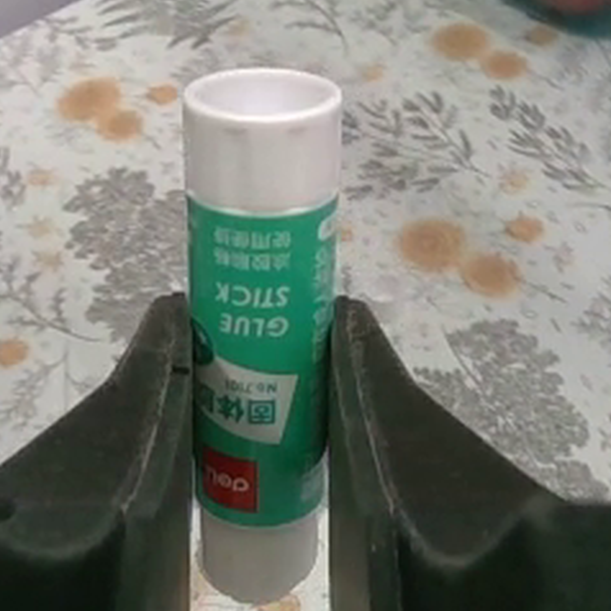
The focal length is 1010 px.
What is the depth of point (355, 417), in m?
0.100
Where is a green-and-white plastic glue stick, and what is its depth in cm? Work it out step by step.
Position in the image: (263, 270)
Opposite edges: (193, 336), (327, 336)
Apparent size = 327 − 193 = 134 px
True size ≈ 1.7 cm
Depth = focal length × true size ÷ apparent size = 1010 × 1.7 ÷ 134 = 12.8 cm
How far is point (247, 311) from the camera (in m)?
0.124
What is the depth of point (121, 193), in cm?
65.5
